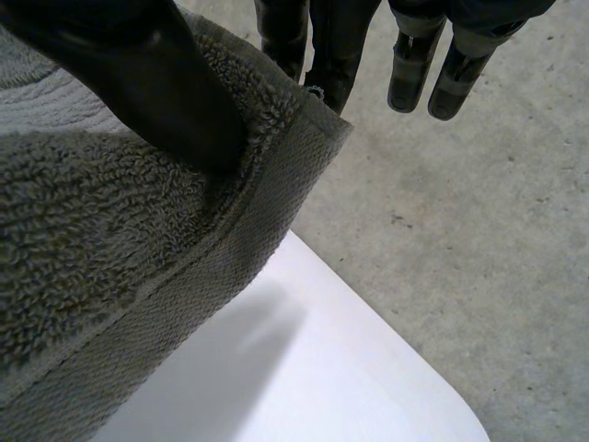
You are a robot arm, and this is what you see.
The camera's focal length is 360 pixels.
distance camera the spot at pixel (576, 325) 417mm
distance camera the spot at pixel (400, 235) 460mm
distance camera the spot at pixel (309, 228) 489mm
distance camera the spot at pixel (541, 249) 420mm
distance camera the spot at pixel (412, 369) 403mm
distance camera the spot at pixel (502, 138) 421mm
